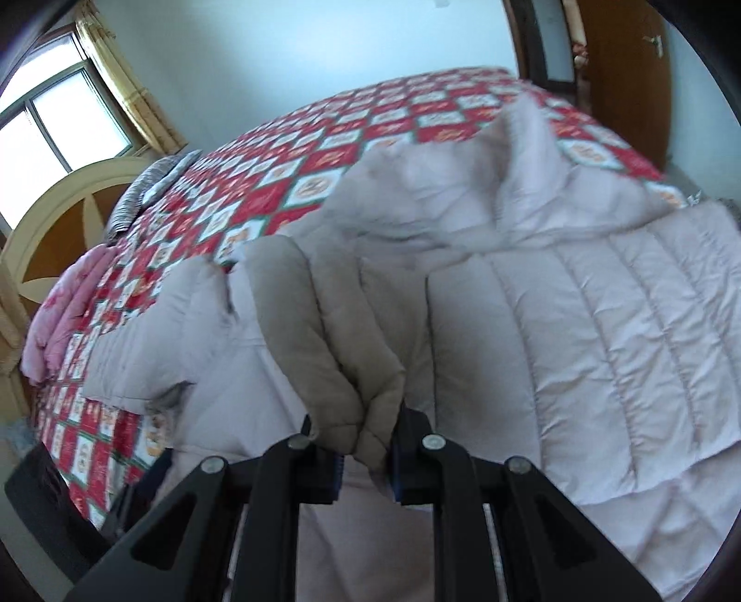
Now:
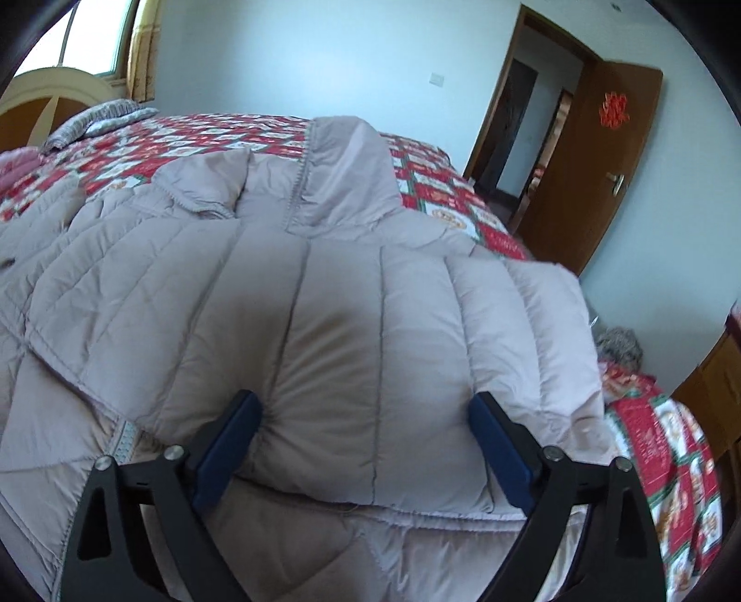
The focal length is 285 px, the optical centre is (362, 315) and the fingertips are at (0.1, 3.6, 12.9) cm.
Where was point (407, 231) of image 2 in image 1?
[595, 197]
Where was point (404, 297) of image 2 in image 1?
[660, 290]
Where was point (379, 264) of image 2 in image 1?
[624, 261]
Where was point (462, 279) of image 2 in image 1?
[674, 246]
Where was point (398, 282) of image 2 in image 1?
[649, 277]
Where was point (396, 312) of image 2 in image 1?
[663, 308]
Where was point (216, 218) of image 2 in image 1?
[435, 243]
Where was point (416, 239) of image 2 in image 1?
[604, 202]
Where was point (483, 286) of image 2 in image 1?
[690, 248]
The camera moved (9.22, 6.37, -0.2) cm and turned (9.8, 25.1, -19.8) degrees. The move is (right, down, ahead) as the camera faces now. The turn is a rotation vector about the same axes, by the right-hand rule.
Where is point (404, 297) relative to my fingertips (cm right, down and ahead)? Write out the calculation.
Match in image 1: (660, 290)
Lens distortion: too large to triangulate
Estimated depth: about 15.0 cm
Right of the camera = (x - centre x) * depth / focal length = (404 - 362) * 15.0 / 285 = 2.2 cm
Down from the camera = (y - centre y) * depth / focal length = (297 - 315) * 15.0 / 285 = -0.9 cm
From the fingertips = (right, down, depth) - fingertips = (2.2, -0.9, 15.0) - (0.1, 3.6, 12.9) = (2.1, -4.5, 2.1) cm
Between the fingers? no
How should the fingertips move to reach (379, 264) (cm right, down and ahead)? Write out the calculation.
Match in image 1: (624, 261)
Lens distortion: too large to triangulate
Estimated depth: about 17.1 cm
Right of the camera = (x - centre x) * depth / focal length = (379 - 362) * 17.1 / 285 = 1.0 cm
Down from the camera = (y - centre y) * depth / focal length = (264 - 315) * 17.1 / 285 = -3.1 cm
From the fingertips = (right, down, depth) - fingertips = (1.0, -3.1, 17.1) - (0.1, 3.6, 12.9) = (0.9, -6.7, 4.2) cm
Between the fingers? no
